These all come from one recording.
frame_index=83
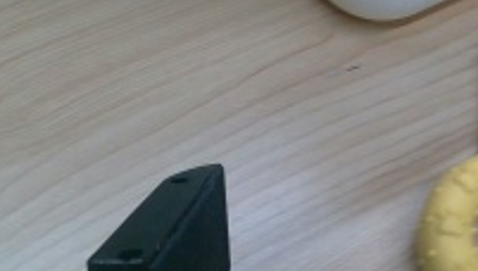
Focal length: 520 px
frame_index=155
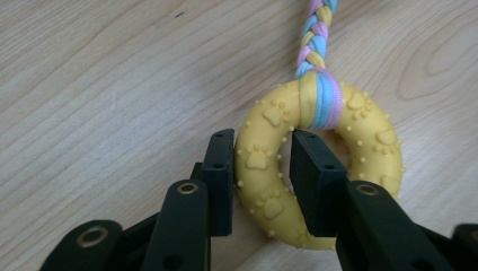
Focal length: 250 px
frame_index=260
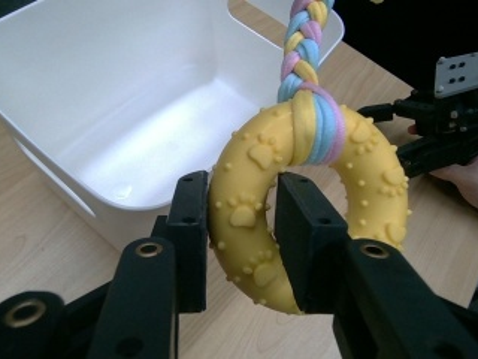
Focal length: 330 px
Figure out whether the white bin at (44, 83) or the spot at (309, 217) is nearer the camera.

The spot at (309, 217).

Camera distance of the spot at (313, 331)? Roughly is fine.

Roughly 303 millimeters.

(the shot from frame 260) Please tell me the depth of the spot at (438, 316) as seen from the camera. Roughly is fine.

Roughly 56 millimeters.

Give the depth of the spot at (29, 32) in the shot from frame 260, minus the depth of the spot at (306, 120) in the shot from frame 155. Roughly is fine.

134 millimeters.

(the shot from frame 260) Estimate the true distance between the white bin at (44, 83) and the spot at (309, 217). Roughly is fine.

Roughly 275 millimeters.

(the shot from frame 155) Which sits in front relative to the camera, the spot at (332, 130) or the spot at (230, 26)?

The spot at (332, 130).

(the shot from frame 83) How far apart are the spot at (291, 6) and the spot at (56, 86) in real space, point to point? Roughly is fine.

Roughly 108 millimeters.

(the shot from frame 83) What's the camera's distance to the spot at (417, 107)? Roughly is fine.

Roughly 211 millimeters.

